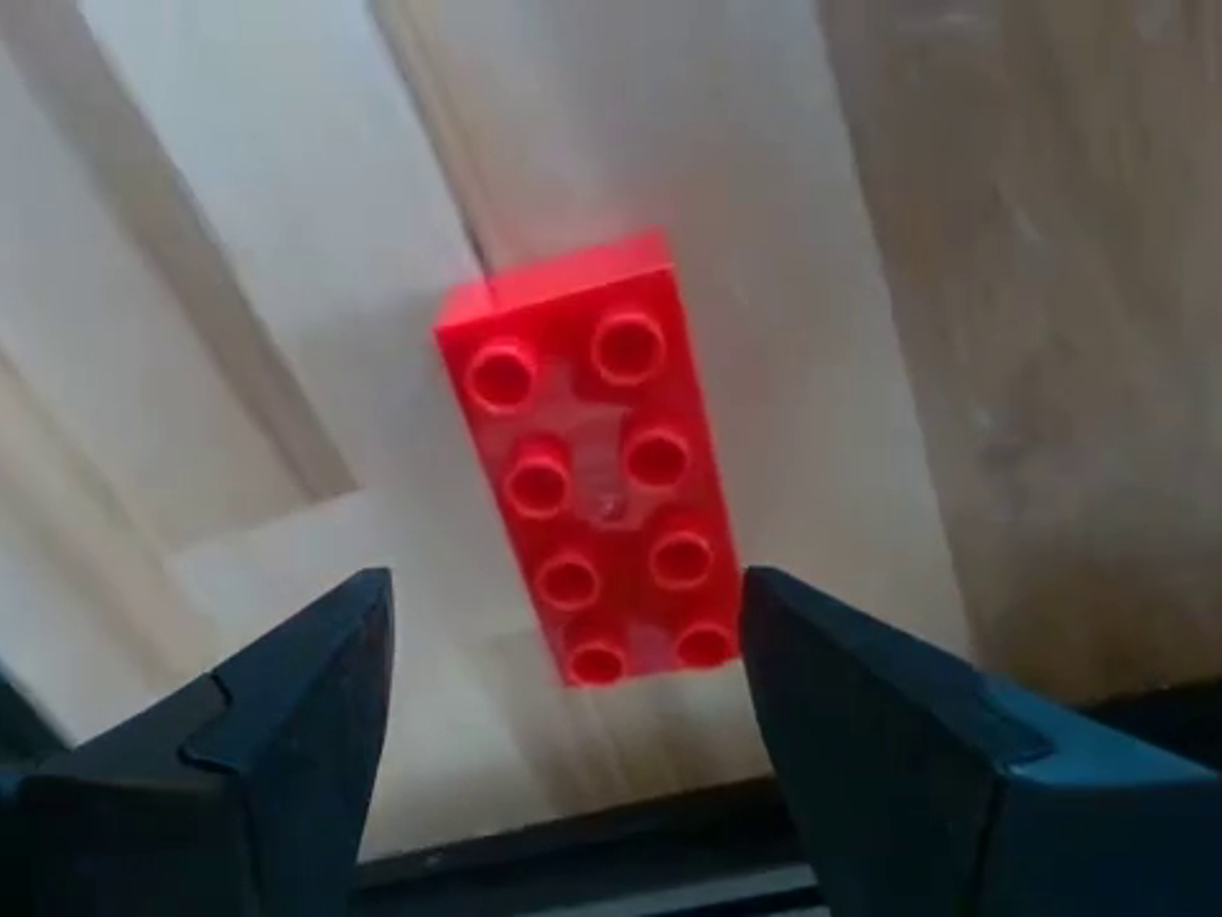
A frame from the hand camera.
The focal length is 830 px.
- Could you estimate how far the red eight-stud block near (x=599, y=459) is from the camera? Give it in cm. Number only.
= 11
- the red eight-stud block near (x=599, y=459) how wide
Give it in cm. Number only.
= 3
- What's the overall length of the red eight-stud block near (x=599, y=459)? Give it in cm. Number only.
= 6
